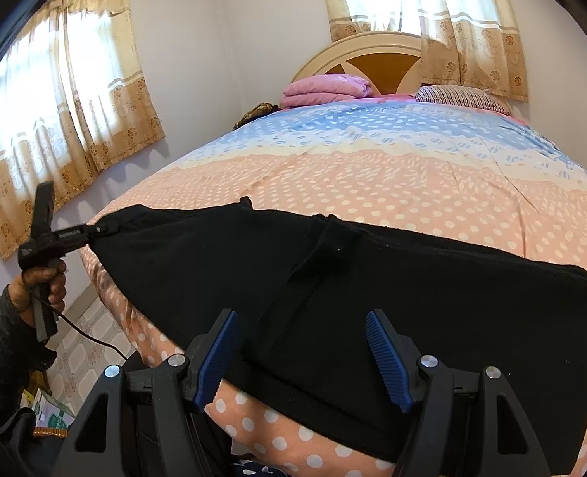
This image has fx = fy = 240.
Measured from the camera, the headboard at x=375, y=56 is 131.2 centimetres away.
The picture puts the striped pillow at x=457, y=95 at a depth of 100.0 centimetres.
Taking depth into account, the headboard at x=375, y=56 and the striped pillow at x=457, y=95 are 68.4 centimetres apart.
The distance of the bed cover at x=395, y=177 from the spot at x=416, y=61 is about 165.5 centimetres.
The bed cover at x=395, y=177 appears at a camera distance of 29.3 centimetres.
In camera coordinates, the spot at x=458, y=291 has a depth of 11.3 centimetres.
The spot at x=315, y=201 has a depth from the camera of 27.1 centimetres.
